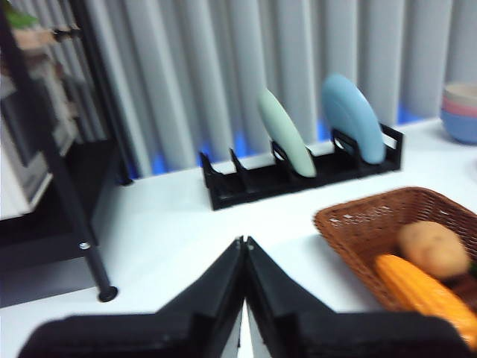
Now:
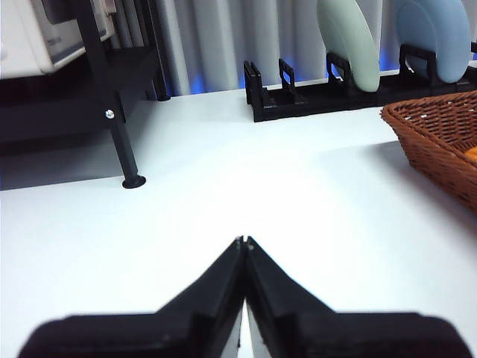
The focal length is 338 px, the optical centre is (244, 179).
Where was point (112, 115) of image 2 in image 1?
[86, 247]
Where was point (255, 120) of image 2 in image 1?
[213, 208]
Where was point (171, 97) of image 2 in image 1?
[134, 180]
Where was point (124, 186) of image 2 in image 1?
[99, 299]
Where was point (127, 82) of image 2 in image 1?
[97, 204]
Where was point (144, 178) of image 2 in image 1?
[116, 289]
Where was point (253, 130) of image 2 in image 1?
[211, 220]
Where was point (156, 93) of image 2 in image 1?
[120, 180]
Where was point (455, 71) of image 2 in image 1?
[376, 156]
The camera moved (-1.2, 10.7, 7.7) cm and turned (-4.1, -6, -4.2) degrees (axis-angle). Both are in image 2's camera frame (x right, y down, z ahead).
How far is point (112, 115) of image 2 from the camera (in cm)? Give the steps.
Match in image 1: (86, 247)
Lens distortion: small
Corrected for the turn = (86, 247) rotated by (4.1, 6, 4.2) degrees = (125, 210)
Parallax in y = 210 - 115 = 95 px
Pixels from centre = 210 - 179 = 31 px
Depth = (focal length · move down - pixels from centre · move ahead) / parallax = (338 · 10.7 - 31 · 7.7) / 95 = (3616.6 - 238.7) / 95 = 3377.9 / 95 = 35.6 cm
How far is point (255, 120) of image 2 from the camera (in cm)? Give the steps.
Match in image 1: (213, 208)
Lens distortion: small
Corrected for the turn = (213, 208) rotated by (4.1, 6, 4.2) degrees = (247, 183)
Parallax in y = 183 - 120 = 63 px
Pixels from centre = 183 - 179 = 4 px
Depth = (focal length · move down - pixels from centre · move ahead) / parallax = (338 · 10.7 - 4 · 7.7) / 63 = (3616.6 - 30.8) / 63 = 3585.8 / 63 = 56.9 cm
